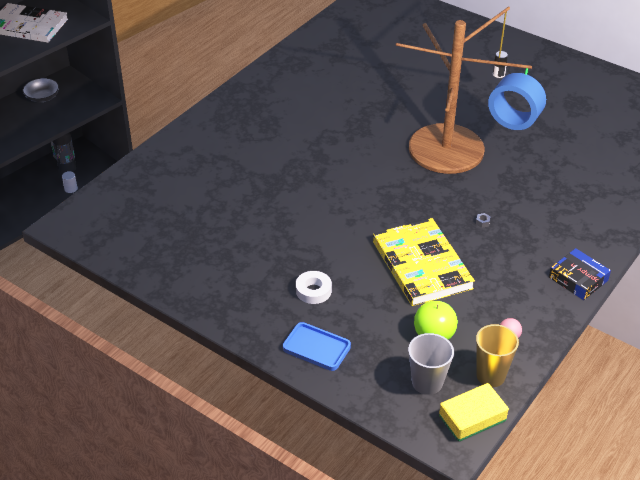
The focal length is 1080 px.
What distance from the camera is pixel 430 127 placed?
2.315 meters

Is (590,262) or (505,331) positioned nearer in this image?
(505,331)

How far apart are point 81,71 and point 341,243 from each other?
1660 millimetres

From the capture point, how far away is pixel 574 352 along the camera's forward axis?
298.7 cm

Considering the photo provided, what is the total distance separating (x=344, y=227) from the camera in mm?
2103

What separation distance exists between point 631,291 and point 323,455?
938 millimetres

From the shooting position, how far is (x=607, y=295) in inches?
78.60

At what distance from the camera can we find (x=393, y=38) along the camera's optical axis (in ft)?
8.503

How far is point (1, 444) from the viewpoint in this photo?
215.3 centimetres

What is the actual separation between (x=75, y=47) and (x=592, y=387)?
6.113ft

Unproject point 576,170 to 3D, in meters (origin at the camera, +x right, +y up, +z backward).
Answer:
(0.533, 0.144, -2.235)

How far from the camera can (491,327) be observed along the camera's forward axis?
179.6cm

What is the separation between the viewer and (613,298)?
294.6 centimetres

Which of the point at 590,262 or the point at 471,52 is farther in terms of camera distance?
the point at 471,52

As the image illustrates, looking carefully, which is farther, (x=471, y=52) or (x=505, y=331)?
(x=471, y=52)

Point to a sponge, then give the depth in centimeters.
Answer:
(473, 412), 173.7 centimeters

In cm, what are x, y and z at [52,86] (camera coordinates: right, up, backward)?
(-83.3, 47.8, -334.7)

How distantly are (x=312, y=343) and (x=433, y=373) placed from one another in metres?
0.239
